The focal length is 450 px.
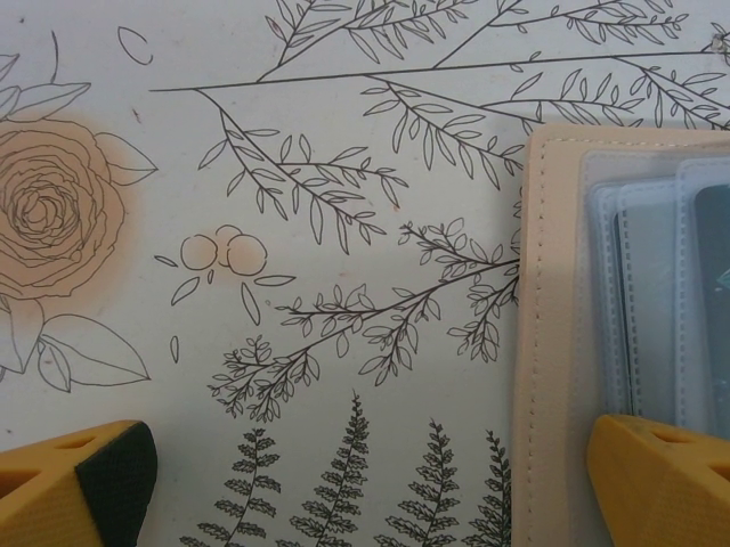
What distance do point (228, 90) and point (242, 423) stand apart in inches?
2.94

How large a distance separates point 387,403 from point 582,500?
1.83 inches

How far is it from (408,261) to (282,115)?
0.044 metres

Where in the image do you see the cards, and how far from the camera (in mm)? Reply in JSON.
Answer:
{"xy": [662, 296], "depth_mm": 96}

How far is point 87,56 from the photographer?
0.333ft

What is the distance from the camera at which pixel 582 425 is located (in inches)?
3.79

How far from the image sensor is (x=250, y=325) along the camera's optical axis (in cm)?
9.9

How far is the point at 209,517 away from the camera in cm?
9.7

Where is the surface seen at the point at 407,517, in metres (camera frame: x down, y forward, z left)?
(0.054, 0.098, -0.010)

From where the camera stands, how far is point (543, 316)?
97 millimetres

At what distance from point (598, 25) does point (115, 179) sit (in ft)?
0.382

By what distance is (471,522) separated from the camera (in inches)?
3.85

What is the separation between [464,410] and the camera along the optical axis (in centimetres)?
9.9

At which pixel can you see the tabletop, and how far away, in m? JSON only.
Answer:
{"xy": [343, 171], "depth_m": 0.101}

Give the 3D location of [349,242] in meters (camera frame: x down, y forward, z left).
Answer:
(-0.007, 0.100, 0.002)

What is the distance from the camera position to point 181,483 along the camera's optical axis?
9.7 centimetres
